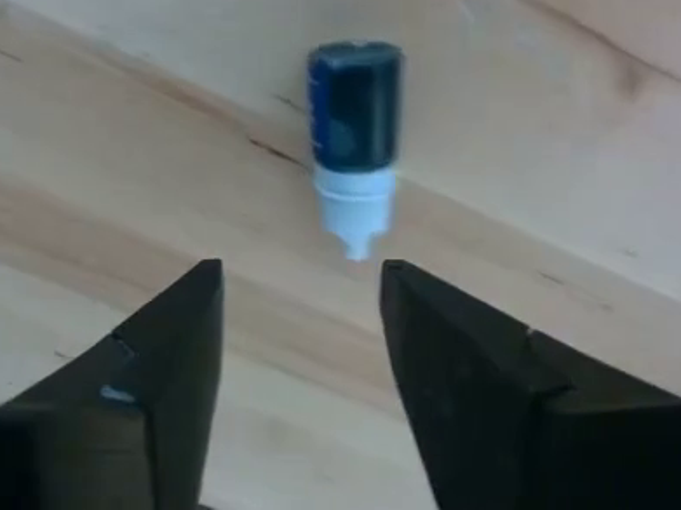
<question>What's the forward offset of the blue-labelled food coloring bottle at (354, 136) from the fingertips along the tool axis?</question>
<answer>2cm ahead.</answer>
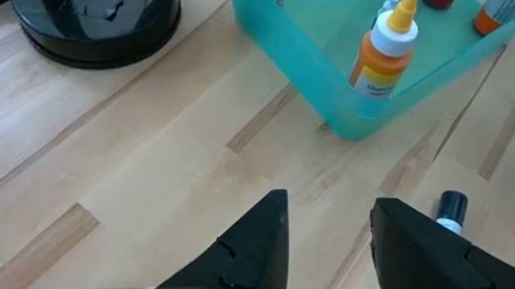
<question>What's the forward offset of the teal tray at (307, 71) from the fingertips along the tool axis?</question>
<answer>21cm ahead.</answer>
